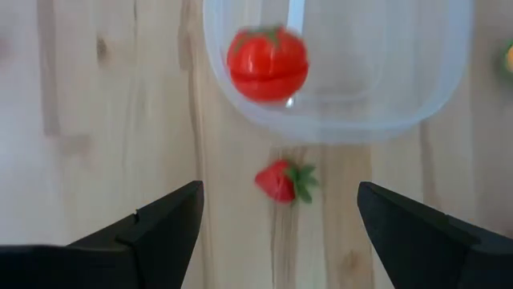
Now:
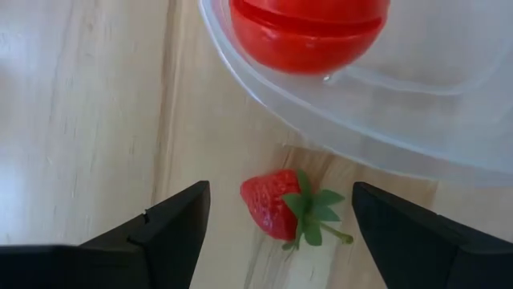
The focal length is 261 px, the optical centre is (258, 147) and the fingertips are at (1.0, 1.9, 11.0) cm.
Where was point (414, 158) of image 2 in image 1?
[350, 133]
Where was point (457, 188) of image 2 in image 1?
[380, 145]
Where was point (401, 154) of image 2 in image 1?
[342, 132]
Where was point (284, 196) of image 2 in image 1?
[282, 175]
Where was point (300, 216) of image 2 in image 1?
[295, 183]
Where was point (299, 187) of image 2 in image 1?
[290, 168]
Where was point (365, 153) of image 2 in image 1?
[322, 137]
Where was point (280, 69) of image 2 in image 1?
[261, 101]
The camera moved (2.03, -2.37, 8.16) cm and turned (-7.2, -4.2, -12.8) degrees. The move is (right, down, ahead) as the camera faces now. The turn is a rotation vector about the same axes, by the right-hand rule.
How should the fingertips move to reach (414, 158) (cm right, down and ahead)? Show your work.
Match in image 1: (350, 133)
Lens distortion: small
Corrected for the turn = (350, 133) rotated by (7.2, 4.2, 12.8) degrees = (378, 123)
Shift in x = 378 - 414 = -36 px
Pixels from centre = 378 - 258 = 120 px
Depth = (focal length × move right - pixels from centre × move ahead) / shift = (261 × 2.03 - 120 × 8.16) / (-36) = (529.83 - 979.2) / (-36) = -449.37 / (-36) = 12.5 cm
Right of the camera = (x - centre x) × depth / focal length = (414 - 258) × 12.5 / 261 = 7.5 cm
Down from the camera = (y - centre y) × depth / focal length = (158 - 147) × 12.5 / 261 = 0.5 cm
From the fingertips = (right, down, depth) - fingertips = (7.5, 0.5, 12.5) - (1.0, 1.9, 11.0) = (6.5, -1.4, 1.5) cm
Would the fingertips close on that exact spot? no
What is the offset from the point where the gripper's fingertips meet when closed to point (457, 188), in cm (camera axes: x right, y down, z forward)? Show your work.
Match in image 1: (380, 145)
Lens distortion: small
Corrected for the turn = (380, 145) rotated by (7.2, 4.2, 12.8) degrees = (405, 142)
Shift in x = 405 - 457 = -52 px
Pixels from centre = 405 - 258 = 147 px
Depth = (focal length × move right - pixels from centre × move ahead) / shift = (261 × 2.03 - 147 × 8.16) / (-52) = (529.83 - 1199.52) / (-52) = -669.69 / (-52) = 12.9 cm
Right of the camera ≈ 10.0 cm
Down from the camera ≈ 2.0 cm
From the fingertips = (right, down, depth) - fingertips = (10.0, 2.0, 12.9) - (1.0, 1.9, 11.0) = (9.0, 0.1, 1.9) cm
Would the fingertips close on that exact spot? no
